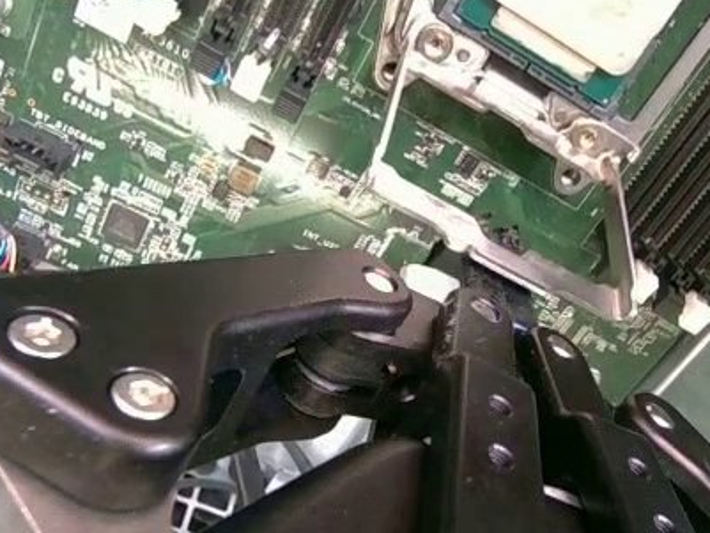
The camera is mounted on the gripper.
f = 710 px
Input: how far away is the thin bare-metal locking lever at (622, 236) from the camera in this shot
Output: 18 centimeters.
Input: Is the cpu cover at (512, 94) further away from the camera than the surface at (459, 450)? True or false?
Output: True.
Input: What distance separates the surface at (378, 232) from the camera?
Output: 20 centimeters.
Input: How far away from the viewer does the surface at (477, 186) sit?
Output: 19 centimeters.
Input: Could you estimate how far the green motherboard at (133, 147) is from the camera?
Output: 19 centimeters.
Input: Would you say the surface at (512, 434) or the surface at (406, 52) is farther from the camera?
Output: The surface at (406, 52).
